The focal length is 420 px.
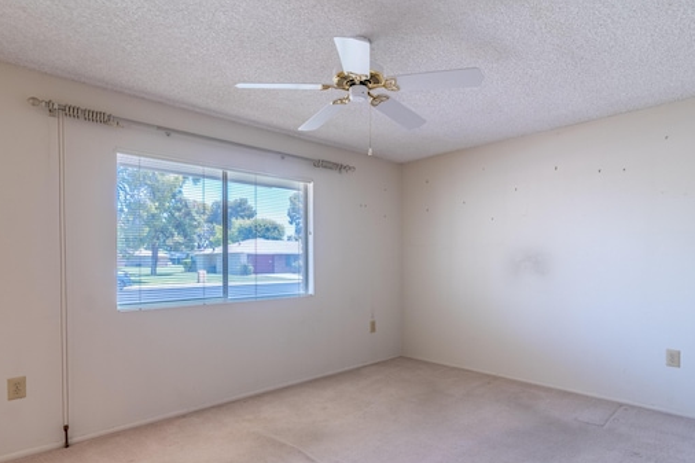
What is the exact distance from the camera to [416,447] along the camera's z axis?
97.0 inches

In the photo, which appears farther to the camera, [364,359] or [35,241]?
[364,359]

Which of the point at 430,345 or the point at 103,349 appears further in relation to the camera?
the point at 430,345

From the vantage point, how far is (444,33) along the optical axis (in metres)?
2.15

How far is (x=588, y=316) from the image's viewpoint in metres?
3.47

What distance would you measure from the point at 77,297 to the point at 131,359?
0.54 meters

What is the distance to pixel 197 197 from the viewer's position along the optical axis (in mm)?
3258

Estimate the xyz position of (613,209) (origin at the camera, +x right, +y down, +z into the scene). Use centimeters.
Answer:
(215, -17, 338)

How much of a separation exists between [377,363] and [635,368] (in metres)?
2.34

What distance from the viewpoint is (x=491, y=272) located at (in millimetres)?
4139

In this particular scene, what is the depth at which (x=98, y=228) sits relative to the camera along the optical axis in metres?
2.76

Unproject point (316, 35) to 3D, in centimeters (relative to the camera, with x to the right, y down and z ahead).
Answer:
(-15, -98, 219)

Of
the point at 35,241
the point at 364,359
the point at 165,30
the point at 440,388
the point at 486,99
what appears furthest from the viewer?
the point at 364,359

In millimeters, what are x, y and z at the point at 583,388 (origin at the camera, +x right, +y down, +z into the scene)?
(1983, 1320, 3447)

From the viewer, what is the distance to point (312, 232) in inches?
157

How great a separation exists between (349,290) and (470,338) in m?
1.33

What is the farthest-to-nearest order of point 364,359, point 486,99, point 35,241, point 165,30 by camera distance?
1. point 364,359
2. point 486,99
3. point 35,241
4. point 165,30

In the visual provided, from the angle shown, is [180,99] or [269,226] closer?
[180,99]

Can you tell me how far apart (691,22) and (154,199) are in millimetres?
3278

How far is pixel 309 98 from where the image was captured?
2.96 metres

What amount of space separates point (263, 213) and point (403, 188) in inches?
75.8

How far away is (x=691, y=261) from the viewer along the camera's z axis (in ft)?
9.81

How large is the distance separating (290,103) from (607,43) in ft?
6.43
